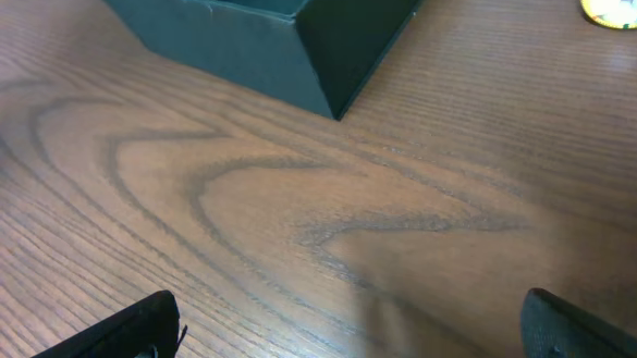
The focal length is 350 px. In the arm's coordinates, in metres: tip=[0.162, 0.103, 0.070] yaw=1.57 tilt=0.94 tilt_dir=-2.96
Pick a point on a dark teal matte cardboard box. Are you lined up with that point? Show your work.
Dark teal matte cardboard box: pixel (296, 45)
Spot straight below the gripper: (387, 344)
Gap right in the picture ≈ -0.031 m
Gap up in the picture ≈ 0.136 m
Picture right, in the arm's axes = (cos(yaw), sin(yaw)) = (cos(1.57), sin(1.57)) = (0.001, 1.000)
Picture up, in the arm's axes = (-sin(yaw), cos(yaw)) = (-1.000, 0.001)
Move = gap right × picture right + gap up × picture up = -0.031 × (0.001, 1.000) + 0.136 × (-1.000, 0.001) = (-0.136, -0.031) m
Target = tip + move = (0.162, 0.103) + (-0.136, -0.031) = (0.026, 0.072) m
Length of the move = √((-0.136)² + (-0.031)²) = 0.139 m
Lined up (within 0.02 m)? 0.139 ≥ 0.02, so no
